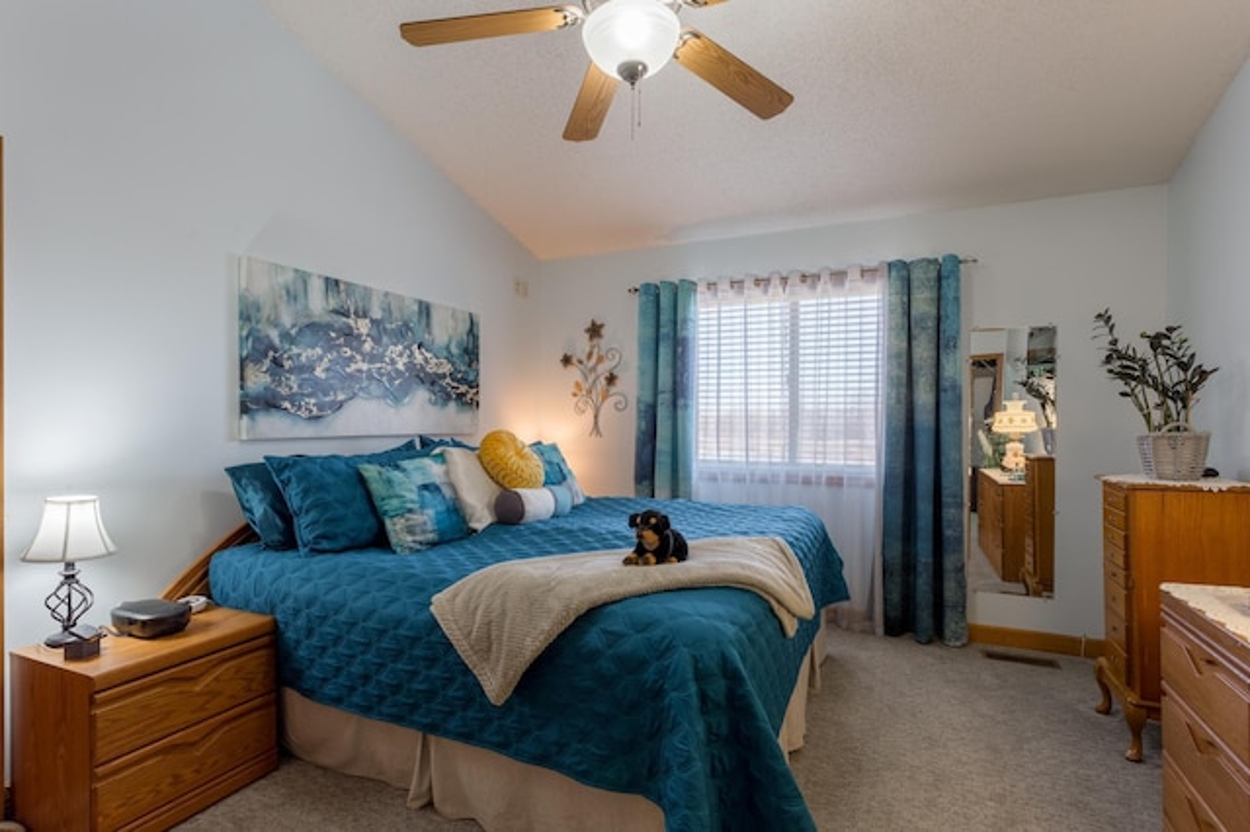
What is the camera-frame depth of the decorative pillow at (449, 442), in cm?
344.6
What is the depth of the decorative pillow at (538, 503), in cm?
300.0
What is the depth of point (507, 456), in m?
3.10
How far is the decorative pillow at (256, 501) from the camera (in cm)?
244.1
